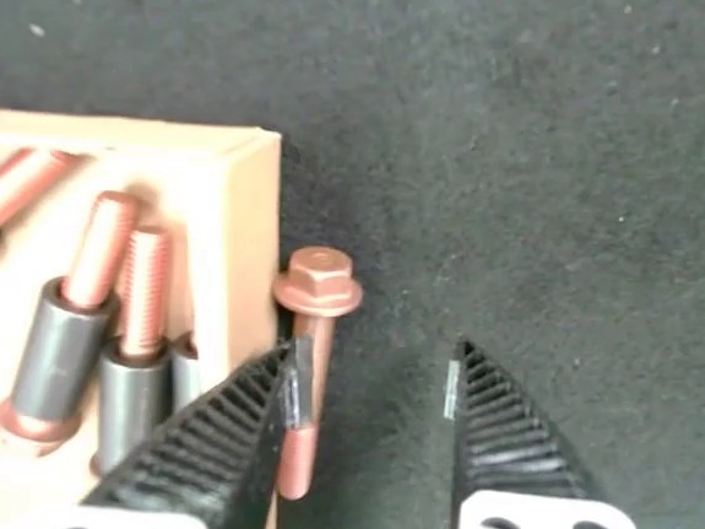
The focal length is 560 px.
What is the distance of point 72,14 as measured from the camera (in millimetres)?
125

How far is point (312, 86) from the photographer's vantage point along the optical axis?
0.413ft

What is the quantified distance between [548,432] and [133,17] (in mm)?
120

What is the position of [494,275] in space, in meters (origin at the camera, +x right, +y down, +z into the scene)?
(0.035, 0.003, 0.138)

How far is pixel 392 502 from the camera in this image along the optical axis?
169 millimetres

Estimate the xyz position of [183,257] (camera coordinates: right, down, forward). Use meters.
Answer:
(-0.044, -0.002, 0.146)

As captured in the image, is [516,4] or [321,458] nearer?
[516,4]

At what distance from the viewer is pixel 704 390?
14.3 centimetres

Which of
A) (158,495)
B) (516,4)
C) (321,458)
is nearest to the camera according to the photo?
(158,495)

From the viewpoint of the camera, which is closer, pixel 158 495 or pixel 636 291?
pixel 158 495

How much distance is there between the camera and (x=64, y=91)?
0.436ft

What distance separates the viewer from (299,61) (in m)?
0.12

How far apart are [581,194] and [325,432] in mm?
95

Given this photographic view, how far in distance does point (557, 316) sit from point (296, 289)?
6.5 centimetres

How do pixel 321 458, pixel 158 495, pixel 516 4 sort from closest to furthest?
pixel 158 495 → pixel 516 4 → pixel 321 458

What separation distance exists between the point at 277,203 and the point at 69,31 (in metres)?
0.06

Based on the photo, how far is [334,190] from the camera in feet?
0.44

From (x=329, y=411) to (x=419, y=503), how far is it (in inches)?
1.61

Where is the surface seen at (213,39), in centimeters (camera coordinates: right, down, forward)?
(-3.1, -5.0, 12.4)

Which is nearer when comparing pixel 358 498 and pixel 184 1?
pixel 184 1

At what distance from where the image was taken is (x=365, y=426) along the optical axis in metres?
0.16

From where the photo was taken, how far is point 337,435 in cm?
16.2

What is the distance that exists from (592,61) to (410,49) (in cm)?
3.8
